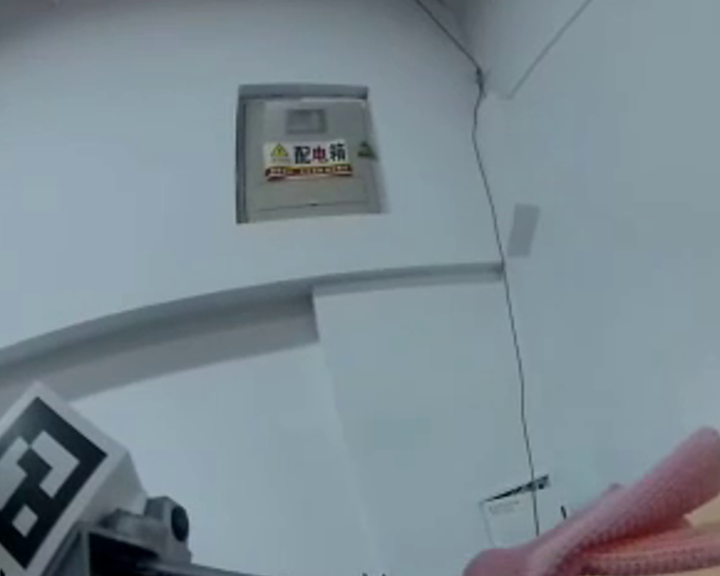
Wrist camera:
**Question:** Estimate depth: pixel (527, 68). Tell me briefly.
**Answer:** Looks like 1.26 metres.

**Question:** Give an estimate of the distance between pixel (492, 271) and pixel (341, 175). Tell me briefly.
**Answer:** Close to 0.61 metres.

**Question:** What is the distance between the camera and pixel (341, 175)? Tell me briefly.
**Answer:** It's roughly 1.36 metres from the lens.

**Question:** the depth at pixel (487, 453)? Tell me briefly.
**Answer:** Roughly 1.08 metres from the viewpoint.

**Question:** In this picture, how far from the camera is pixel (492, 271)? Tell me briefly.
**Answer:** 1.32 metres.

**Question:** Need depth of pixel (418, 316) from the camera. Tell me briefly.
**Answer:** The camera is 1.22 metres from pixel (418, 316).

